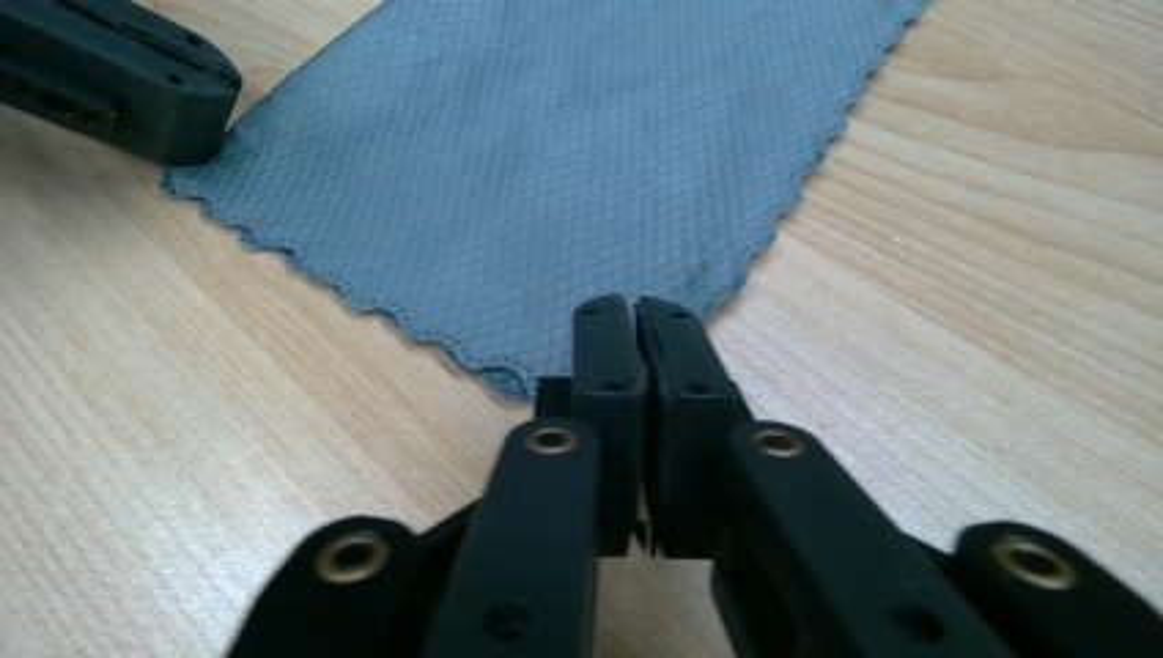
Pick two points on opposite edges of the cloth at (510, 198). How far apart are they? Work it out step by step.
Actual size ≈ 13.9 cm
Opposite edges: (193, 198), (796, 198)
Apparent size = 796 - 193 = 603 px
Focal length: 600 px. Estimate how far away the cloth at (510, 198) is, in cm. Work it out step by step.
Depth = focal length × actual size / apparent size = 600 × 13.9 / 603 = 13.8 cm
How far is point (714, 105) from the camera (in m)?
0.147
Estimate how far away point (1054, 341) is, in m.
0.117
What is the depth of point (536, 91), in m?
0.151
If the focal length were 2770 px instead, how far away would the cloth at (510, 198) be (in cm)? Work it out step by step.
Depth = focal length × actual size / apparent size = 2770 × 13.9 / 603 = 63.9 cm
